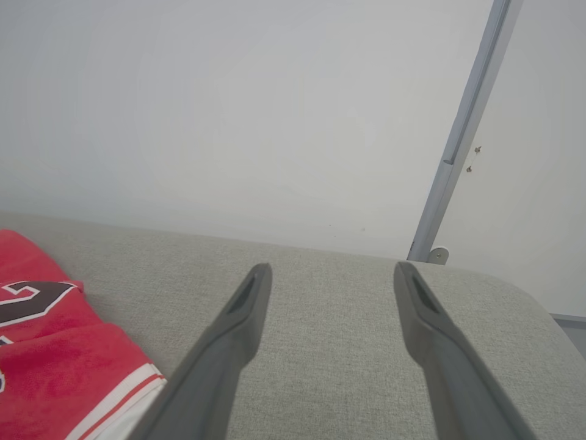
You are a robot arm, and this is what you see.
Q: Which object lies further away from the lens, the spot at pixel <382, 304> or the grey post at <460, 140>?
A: The grey post at <460, 140>.
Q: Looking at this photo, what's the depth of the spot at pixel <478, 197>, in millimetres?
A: 549mm.
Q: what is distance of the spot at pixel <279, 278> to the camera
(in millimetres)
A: 358mm.
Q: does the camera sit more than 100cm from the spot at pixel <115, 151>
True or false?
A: False.
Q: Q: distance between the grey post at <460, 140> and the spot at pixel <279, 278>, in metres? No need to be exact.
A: 0.39m.
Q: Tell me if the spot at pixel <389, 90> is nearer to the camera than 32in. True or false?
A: True.
